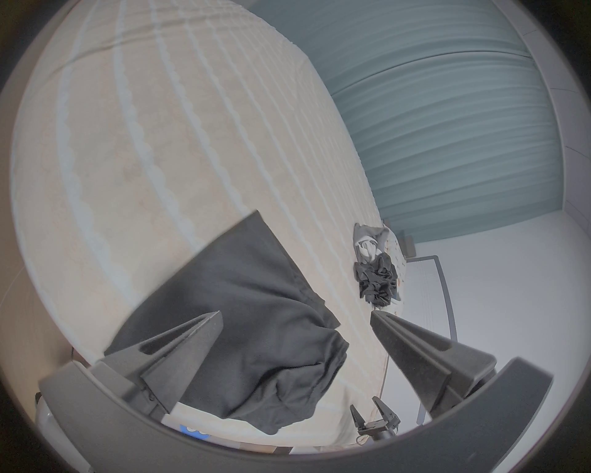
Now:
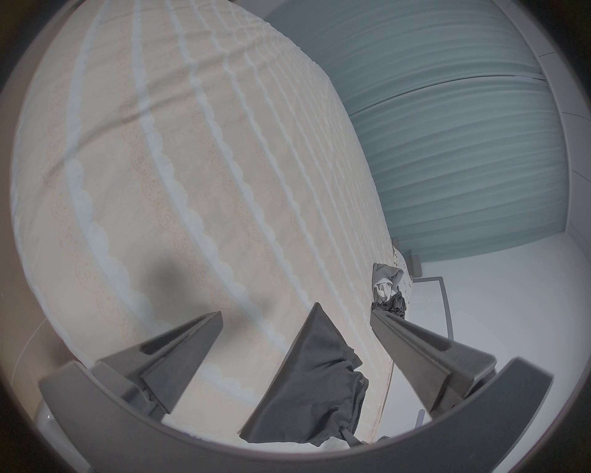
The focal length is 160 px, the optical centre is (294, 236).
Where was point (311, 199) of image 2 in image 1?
[257, 118]
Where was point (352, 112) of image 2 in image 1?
[336, 90]
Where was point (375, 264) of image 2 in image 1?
[357, 224]
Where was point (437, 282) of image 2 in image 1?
[432, 261]
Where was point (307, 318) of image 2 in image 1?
[237, 222]
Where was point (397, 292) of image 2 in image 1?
[383, 252]
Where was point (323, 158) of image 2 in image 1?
[283, 99]
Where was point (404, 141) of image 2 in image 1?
[390, 116]
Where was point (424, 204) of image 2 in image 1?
[414, 181]
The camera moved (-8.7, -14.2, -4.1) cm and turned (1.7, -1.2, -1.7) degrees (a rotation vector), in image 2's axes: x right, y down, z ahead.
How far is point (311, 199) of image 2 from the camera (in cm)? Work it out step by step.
Match in image 1: (257, 118)
Lens distortion: too large to triangulate
Depth ≈ 29.8 cm
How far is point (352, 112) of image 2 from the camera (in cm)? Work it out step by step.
Match in image 1: (336, 90)
Lens distortion: too large to triangulate
Depth ≈ 116.8 cm
